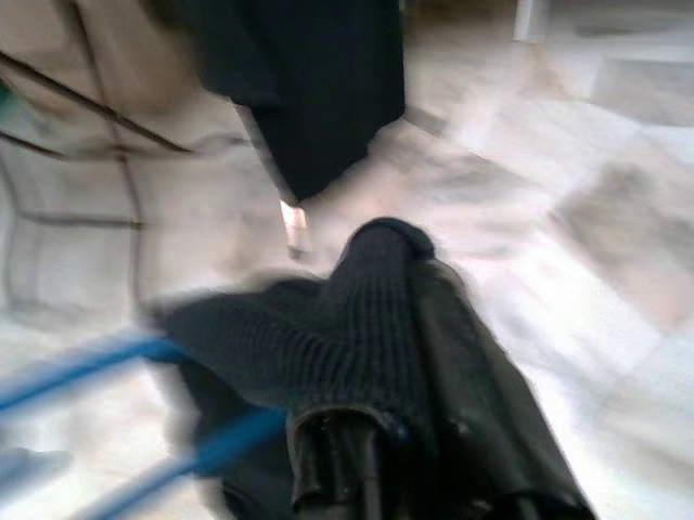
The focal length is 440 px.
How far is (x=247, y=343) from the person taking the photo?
0.072 metres

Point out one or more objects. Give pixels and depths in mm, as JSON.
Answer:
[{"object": "black garment", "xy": [326, 337], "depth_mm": 61}]

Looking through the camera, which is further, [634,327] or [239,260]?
[239,260]

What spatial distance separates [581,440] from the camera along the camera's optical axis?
69.4 cm

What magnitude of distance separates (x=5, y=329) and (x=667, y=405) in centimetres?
142.2

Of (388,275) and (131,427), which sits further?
(131,427)

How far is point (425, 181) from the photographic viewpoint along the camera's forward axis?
3.468 feet

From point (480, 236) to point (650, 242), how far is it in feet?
1.064

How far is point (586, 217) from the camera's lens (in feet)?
3.007

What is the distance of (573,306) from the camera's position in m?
0.821

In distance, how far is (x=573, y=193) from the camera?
95.5cm

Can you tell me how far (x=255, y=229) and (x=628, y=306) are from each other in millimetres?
817

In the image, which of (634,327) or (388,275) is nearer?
(388,275)

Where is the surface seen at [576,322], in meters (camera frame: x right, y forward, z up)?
(0.424, 0.803, -0.127)

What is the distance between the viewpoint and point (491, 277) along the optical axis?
2.895 ft

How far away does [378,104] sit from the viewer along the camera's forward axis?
93.2 centimetres

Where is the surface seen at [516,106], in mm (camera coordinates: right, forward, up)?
(447, 1147, 389)

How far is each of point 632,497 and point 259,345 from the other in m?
0.797
